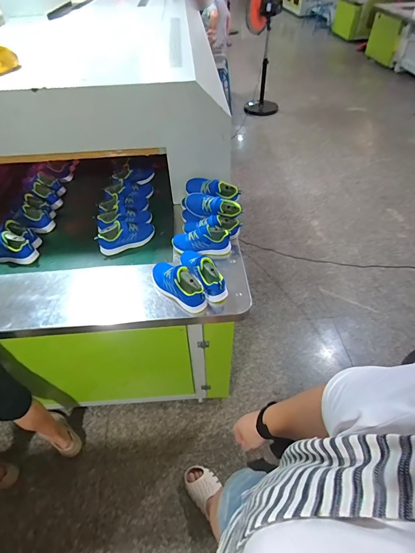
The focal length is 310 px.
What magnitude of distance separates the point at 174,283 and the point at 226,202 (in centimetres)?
37.1

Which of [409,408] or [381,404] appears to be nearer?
[409,408]

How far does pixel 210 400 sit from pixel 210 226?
88.0 cm

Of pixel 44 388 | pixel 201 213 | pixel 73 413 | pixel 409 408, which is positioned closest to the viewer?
pixel 409 408

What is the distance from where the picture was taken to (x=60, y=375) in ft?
4.288

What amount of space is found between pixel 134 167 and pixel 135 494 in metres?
1.460

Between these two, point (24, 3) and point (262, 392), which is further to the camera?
point (24, 3)

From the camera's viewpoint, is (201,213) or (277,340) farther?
(277,340)

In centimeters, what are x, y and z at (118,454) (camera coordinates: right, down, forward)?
(-39.0, 78.1, 137.3)

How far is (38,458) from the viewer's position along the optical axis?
4.515 feet

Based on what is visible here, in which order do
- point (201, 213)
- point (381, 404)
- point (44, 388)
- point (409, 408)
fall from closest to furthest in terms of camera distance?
point (409, 408) → point (381, 404) → point (201, 213) → point (44, 388)

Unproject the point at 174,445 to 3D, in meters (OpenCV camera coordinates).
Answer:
(-0.151, 0.762, 1.409)

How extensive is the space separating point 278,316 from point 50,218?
133.4cm

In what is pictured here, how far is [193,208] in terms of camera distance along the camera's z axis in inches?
46.57

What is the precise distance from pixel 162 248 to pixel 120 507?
41.35 inches

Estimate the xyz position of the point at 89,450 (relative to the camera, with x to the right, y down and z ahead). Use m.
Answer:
(-0.524, 0.770, 1.386)

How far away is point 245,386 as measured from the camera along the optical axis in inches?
61.77

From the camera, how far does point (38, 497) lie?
4.212 ft

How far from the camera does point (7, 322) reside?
945mm

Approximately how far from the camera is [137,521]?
3.986ft

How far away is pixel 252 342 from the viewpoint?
1.726 meters

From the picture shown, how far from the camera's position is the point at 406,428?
0.654 ft

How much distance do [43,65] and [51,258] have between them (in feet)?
2.749
